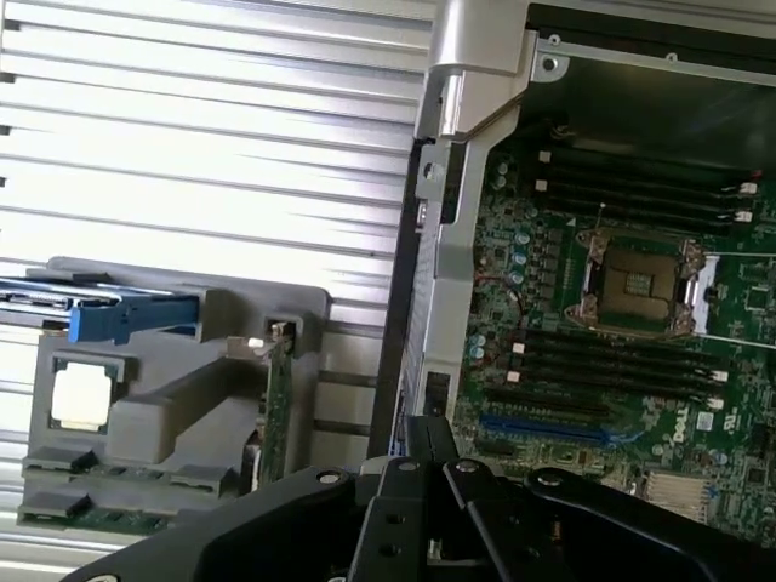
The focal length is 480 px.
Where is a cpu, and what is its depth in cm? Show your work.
Position in the image: (81, 395)
Edges: (77, 428), (85, 364)
Apparent size = sqrt((85 - 77)^2 + (428 - 364)^2) = 64 px
True size: about 4.8 cm
Depth = focal length * true size / apparent size = 480 * 4.8 / 64 = 36.0 cm
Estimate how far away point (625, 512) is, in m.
0.093
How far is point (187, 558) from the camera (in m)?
0.075
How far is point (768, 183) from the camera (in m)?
0.354
